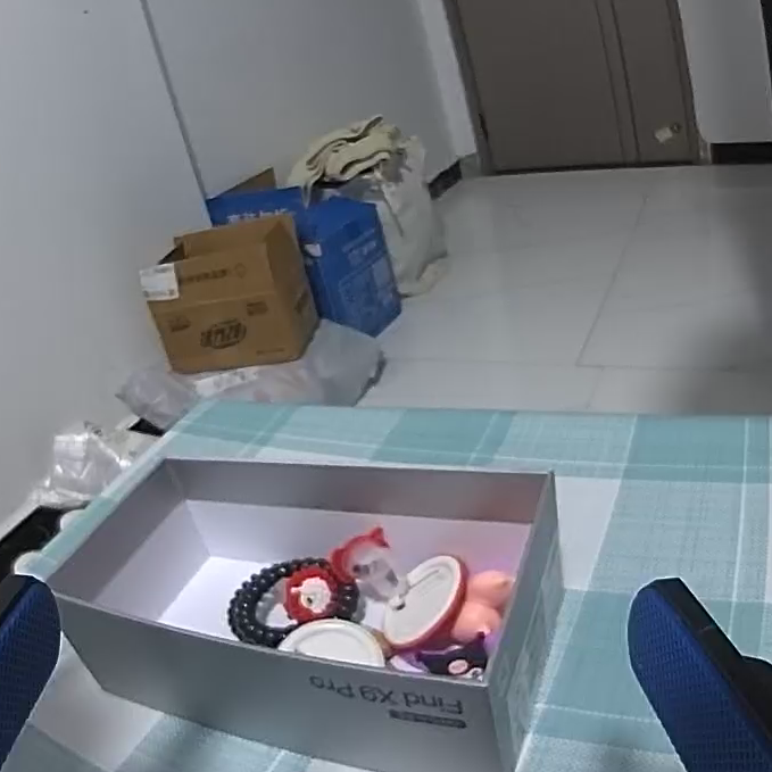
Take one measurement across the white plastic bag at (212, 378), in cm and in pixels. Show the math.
Real span ≈ 49.5 cm
Endpoints: (119, 391), (382, 357)
Apparent span = √((382 − 119)² + (391 − 357)²) = 265 px
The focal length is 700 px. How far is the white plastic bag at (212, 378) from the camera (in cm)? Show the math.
Depth = focal length × real span / apparent span = 700 × 49.5 / 265 = 130.8 cm
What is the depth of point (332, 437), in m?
0.418
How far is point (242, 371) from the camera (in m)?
1.228
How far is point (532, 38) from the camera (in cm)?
218.9
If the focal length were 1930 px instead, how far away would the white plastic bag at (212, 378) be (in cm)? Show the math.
Depth = focal length × real span / apparent span = 1930 × 49.5 / 265 = 360.5 cm
